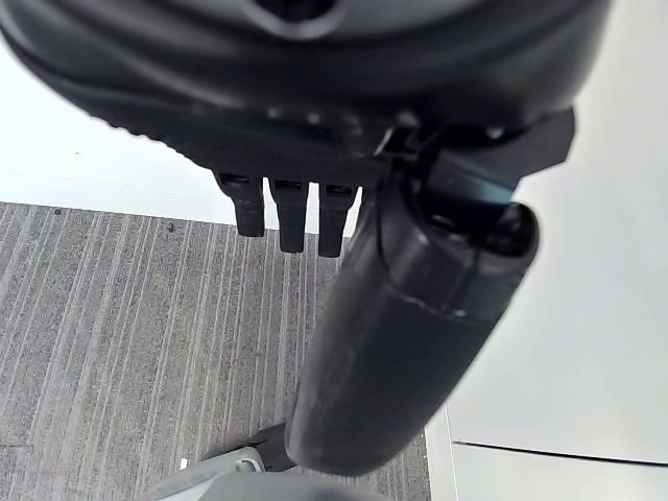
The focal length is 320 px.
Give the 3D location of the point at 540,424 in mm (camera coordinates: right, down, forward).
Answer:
(209, 178, 348)

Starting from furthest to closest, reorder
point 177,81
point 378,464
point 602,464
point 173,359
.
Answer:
point 173,359 → point 602,464 → point 378,464 → point 177,81

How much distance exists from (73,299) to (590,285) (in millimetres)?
824

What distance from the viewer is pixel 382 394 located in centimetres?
7.5

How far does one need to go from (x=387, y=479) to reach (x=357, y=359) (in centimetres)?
65.4

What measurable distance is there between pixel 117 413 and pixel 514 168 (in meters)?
0.73

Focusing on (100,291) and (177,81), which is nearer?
(177,81)

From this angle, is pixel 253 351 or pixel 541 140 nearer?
pixel 541 140

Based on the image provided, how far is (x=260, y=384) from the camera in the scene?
62.4 cm

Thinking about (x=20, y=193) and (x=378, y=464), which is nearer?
(x=378, y=464)

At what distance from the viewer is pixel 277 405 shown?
615mm

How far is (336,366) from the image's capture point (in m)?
0.07

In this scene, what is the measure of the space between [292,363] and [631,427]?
1.732ft

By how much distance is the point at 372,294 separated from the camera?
0.06 meters

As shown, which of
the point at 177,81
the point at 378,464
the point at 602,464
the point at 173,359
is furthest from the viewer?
the point at 173,359

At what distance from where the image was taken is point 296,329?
677 mm

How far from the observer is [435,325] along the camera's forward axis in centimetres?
6.2

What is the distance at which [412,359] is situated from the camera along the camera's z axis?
6.8cm

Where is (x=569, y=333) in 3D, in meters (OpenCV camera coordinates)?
(0.217, 0.071, 0.313)

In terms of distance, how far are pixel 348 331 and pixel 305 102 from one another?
4.5cm

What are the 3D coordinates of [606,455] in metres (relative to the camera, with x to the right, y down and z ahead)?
(0.221, 0.167, 0.271)

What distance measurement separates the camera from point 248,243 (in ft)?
2.38

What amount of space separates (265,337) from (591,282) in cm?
55.5
